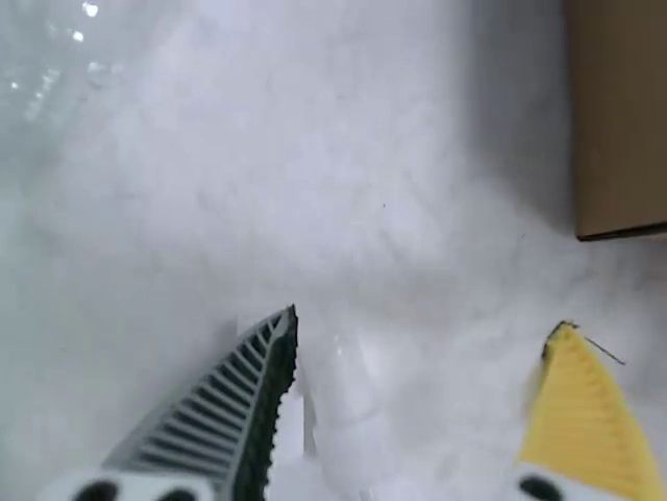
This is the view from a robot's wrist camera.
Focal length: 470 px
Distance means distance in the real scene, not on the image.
Q1. From pixel [369, 134], how far is pixel [249, 156]? Reply in plain English.
A1. I'd say 4.0 cm.

Q2. Tell me how far into the scene pixel [554, 239] sits, measured from the camera. Reply in plain English.
A2. Pixel [554, 239] sits about 15.5 cm away.

Q3. Determine whether pixel [353, 459] or pixel [163, 440] is closer to the camera. Reply in plain English.
A3. It looks like pixel [163, 440] is nearer.

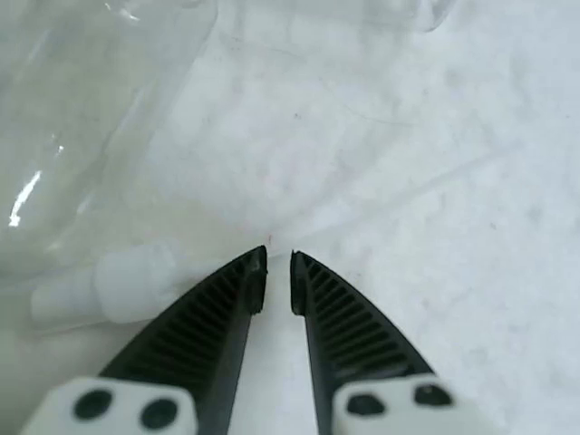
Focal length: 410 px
Q4. From pixel [409, 42], how far is pixel [70, 146]? Reply in plain English.
A4. I'd say 12.6 cm.

Q5. Tell me how far into the scene pixel [435, 338] sits, measured from the camera. Reply in plain English.
A5. Pixel [435, 338] sits about 14.5 cm away.

